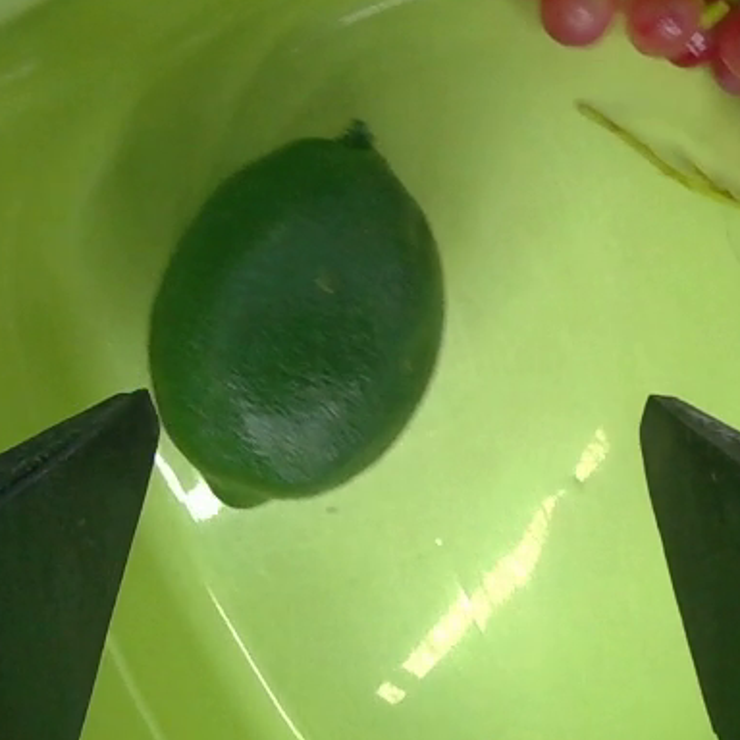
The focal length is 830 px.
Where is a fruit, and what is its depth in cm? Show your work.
Location: (297, 303)
Opposite edges: (210, 196), (381, 452)
Size in the image = sqrt((381 - 210)**2 + (452 - 196)**2) = 308 px
Physical size ~ 6.7 cm
Distance from the camera = focal length * physical size / size in the image = 830 * 6.7 / 308 = 18.1 cm
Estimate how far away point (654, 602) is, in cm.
27.4
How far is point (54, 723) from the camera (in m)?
0.11
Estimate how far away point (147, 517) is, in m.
0.23
